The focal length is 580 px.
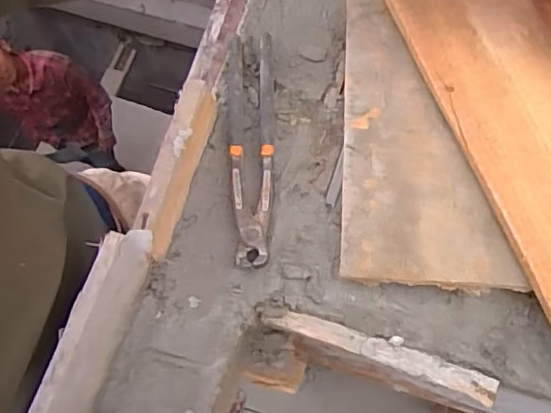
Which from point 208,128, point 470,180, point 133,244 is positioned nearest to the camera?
point 133,244

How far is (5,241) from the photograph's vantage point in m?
0.294

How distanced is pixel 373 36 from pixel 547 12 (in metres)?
0.148

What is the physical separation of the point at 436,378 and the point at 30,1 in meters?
0.395

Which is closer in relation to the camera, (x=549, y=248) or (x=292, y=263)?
(x=549, y=248)

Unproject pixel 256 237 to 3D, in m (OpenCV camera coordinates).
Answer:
(-0.015, 0.026, 0.490)

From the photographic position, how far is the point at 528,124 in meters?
0.468

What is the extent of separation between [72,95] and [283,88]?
234.6cm

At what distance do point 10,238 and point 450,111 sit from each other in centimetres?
33.9

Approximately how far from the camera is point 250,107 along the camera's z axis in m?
0.534

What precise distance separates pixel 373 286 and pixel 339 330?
0.156 feet

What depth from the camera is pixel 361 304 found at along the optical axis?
488 millimetres

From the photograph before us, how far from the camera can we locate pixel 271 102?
20.88 inches

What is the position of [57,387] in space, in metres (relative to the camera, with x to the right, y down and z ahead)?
(-0.137, 0.114, 0.374)

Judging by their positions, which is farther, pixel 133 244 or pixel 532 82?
pixel 532 82

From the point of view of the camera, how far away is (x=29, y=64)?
249.8 centimetres

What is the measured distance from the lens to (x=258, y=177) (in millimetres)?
522

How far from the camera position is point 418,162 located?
0.483 metres

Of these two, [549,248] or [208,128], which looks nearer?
[549,248]

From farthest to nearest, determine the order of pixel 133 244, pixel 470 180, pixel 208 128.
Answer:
1. pixel 208 128
2. pixel 470 180
3. pixel 133 244

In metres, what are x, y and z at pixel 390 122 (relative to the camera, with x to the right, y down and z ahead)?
(0.099, -0.072, 0.492)

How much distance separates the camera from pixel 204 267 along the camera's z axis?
49.9 cm

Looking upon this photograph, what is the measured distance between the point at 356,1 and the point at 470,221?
23.1 centimetres
